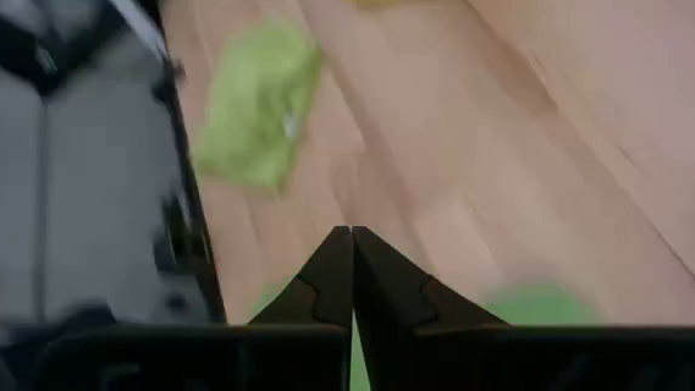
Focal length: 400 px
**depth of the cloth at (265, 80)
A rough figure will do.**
Roughly 41 cm.

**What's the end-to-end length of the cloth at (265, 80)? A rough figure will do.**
Roughly 17 cm.

